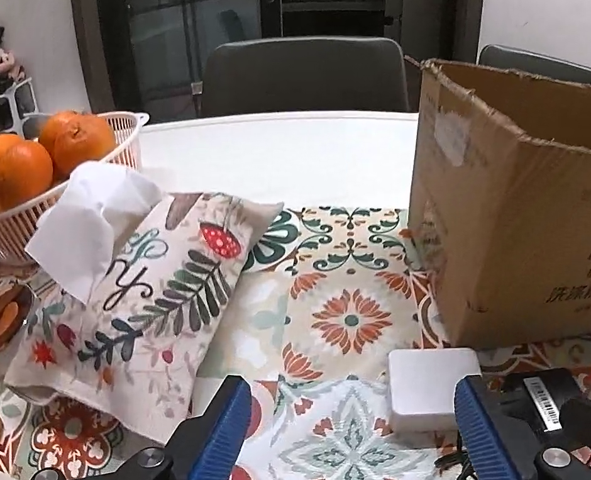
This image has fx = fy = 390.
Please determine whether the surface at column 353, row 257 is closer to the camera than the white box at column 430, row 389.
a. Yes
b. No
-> b. No
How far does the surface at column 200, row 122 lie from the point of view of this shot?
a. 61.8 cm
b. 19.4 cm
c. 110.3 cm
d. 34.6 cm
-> a. 61.8 cm
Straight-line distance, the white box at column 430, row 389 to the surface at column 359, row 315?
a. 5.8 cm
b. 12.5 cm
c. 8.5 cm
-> c. 8.5 cm
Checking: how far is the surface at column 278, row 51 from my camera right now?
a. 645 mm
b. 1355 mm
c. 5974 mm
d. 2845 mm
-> a. 645 mm
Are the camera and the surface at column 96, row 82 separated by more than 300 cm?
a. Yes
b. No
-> b. No
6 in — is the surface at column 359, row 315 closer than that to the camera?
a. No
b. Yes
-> a. No
